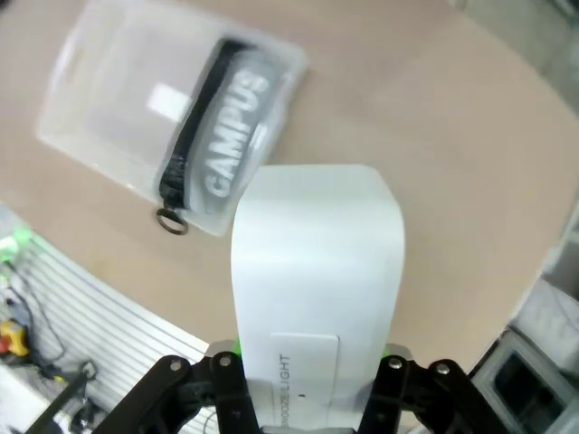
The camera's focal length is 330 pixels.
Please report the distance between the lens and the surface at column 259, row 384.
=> about 107 mm
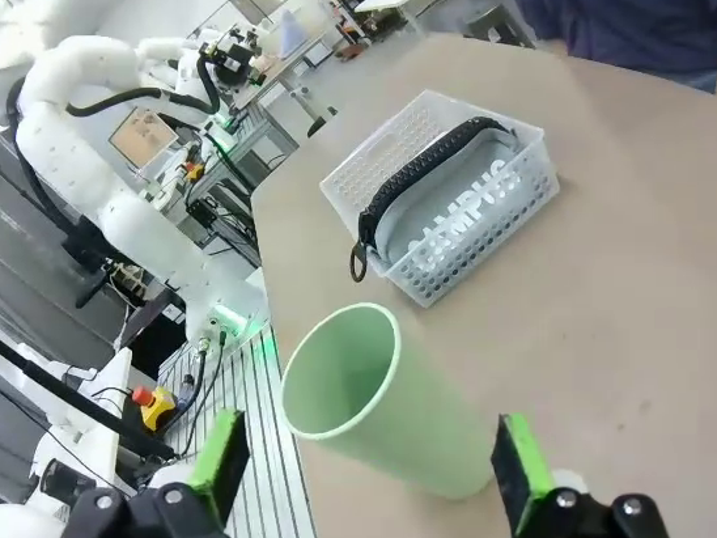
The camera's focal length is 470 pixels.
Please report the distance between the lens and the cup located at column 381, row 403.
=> about 234 mm
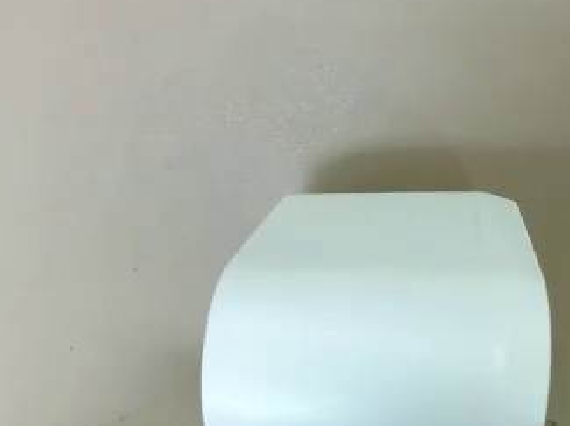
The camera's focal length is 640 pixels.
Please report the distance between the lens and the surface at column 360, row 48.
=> about 134 mm
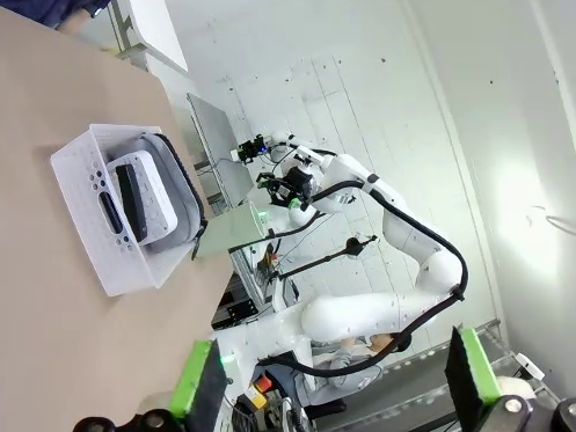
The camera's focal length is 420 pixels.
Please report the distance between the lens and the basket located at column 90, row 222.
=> about 478 mm
